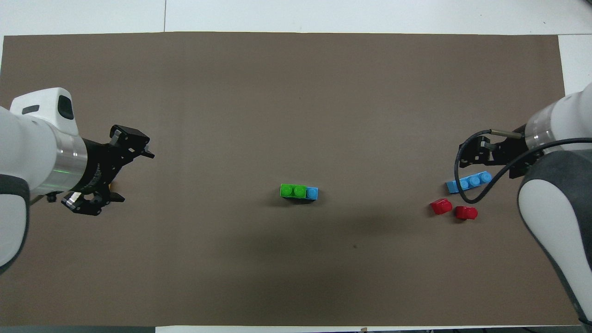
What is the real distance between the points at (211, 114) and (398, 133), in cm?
51.9
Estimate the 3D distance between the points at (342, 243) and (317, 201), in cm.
12.9
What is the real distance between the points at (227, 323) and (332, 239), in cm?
34.6
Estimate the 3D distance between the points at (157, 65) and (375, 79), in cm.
61.1
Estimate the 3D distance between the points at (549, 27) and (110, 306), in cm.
142.3
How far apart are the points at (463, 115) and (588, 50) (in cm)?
40.1
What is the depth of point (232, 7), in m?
0.916
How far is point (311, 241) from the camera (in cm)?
83.8
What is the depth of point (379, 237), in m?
0.841
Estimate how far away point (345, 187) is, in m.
0.852
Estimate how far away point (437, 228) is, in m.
0.840
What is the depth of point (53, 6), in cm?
92.2
